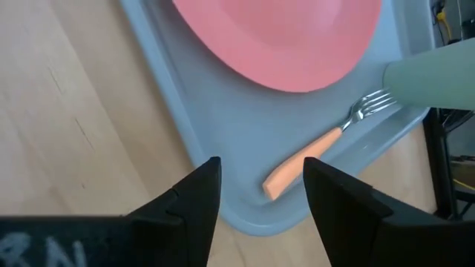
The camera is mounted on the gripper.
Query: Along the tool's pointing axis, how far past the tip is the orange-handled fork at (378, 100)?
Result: about 19.2 cm
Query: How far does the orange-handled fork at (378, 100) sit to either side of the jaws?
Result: 16.3 cm to the right
